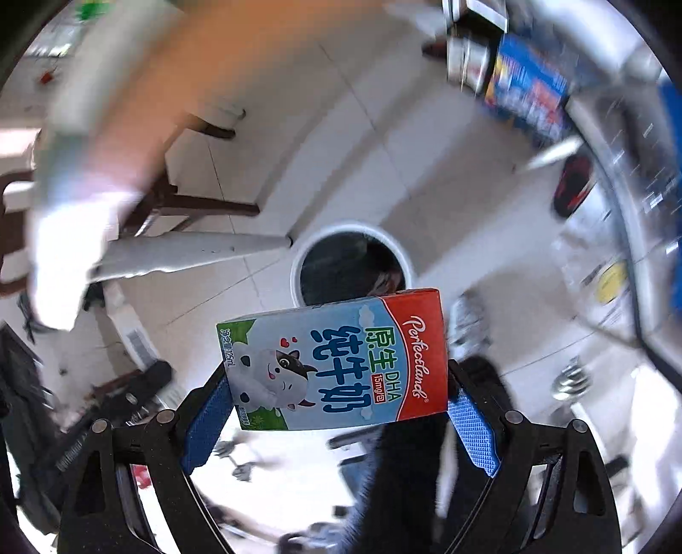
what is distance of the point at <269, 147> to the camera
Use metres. 0.775 m
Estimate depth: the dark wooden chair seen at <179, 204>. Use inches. 20.1 in
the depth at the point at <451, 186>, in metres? 0.623 m
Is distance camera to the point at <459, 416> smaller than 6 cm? no
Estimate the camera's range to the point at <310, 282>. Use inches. 22.2 in
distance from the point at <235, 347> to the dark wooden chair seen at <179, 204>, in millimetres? 577 mm
